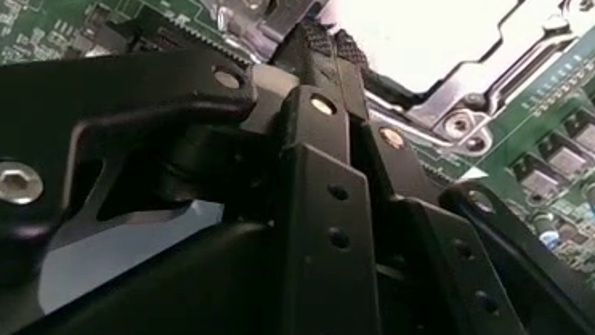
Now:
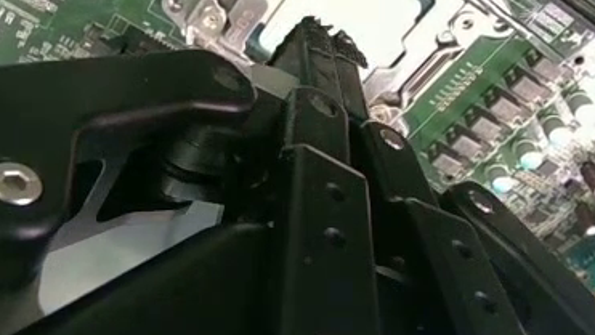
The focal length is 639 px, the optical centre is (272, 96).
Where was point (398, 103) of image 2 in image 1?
[484, 107]
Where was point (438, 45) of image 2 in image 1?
[544, 33]
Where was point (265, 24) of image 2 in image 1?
[323, 4]
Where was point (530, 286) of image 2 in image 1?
on the gripper
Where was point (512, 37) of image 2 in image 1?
out of view
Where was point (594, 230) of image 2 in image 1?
out of view
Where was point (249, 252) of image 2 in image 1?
on the gripper
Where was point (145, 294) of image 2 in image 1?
on the gripper
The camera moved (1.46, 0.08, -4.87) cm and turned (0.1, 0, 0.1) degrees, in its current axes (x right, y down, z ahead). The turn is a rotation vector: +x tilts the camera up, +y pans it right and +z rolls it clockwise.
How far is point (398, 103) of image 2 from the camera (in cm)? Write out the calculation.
In image 1: (484, 107)
Lens distortion: small
Without the rotation = (484, 107) rotated by (-0.1, 0, -0.1) degrees = (484, 108)
Parallax in x = 484 - 398 = 86 px
Pixels from centre = 484 - 272 = 212 px
Depth = (focal length * move right - pixels from centre * move ahead) / parallax = (639 * 1.46 - 212 * (-4.87)) / 86 = (932.94 - (-1032.44)) / 86 = 1965.38 / 86 = 22.9 cm
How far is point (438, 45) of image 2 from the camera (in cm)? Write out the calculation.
In image 1: (544, 33)
Lens distortion: small
Without the rotation = (544, 33) rotated by (-0.1, 0, -0.1) degrees = (544, 34)
Parallax in x = 544 - 438 = 106 px
Pixels from centre = 544 - 272 = 272 px
Depth = (focal length * move right - pixels from centre * move ahead) / parallax = (639 * 1.46 - 272 * (-4.87)) / 106 = (932.94 - (-1324.64)) / 106 = 2257.58 / 106 = 21.3 cm
